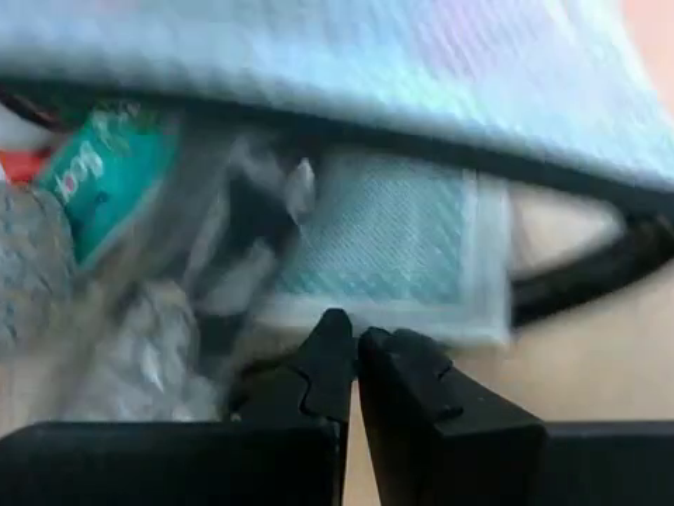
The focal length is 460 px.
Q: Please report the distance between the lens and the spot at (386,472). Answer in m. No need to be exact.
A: It's roughly 0.08 metres from the lens.
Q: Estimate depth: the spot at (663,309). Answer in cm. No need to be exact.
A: Somewhere near 12 centimetres.
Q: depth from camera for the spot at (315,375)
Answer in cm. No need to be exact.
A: Looks like 7 centimetres.
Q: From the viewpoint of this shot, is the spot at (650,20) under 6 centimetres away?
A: Nope
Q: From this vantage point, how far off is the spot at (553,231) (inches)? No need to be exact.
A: I'd say 5 inches.
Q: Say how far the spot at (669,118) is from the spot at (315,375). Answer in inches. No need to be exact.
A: Approximately 5 inches.
